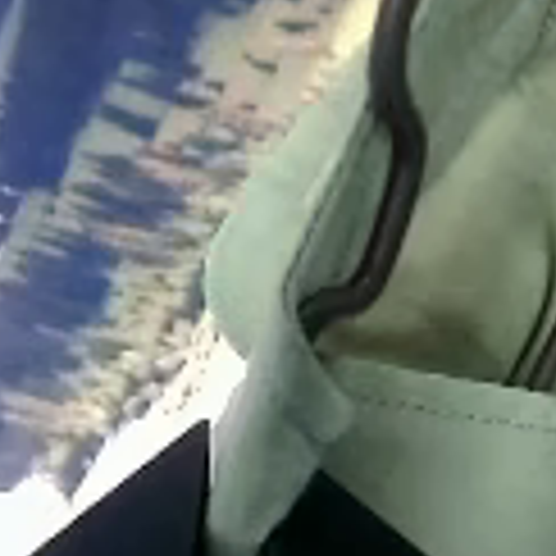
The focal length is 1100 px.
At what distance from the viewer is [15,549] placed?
1.306 feet

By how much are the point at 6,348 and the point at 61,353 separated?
0.023 meters

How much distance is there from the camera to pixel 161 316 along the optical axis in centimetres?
42.2

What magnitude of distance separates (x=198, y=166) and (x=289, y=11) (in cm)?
8.0

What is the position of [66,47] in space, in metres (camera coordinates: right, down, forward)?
(-0.093, -0.101, 0.473)

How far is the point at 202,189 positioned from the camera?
0.439 m

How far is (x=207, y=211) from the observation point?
0.434 metres

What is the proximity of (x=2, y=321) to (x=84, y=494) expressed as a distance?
0.079 metres

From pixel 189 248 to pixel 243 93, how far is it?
71mm

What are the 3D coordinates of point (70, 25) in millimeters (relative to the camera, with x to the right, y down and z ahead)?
(-91, -112, 477)

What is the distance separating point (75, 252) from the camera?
0.437 m

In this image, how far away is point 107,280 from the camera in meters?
0.431

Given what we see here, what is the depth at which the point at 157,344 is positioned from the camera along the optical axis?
1.374ft

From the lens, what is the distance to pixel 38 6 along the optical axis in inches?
18.99

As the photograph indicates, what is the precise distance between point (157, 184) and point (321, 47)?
8.9cm

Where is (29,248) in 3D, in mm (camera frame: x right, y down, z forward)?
(-101, -12, 440)

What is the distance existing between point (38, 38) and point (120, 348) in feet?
0.497

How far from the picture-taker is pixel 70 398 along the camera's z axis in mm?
415
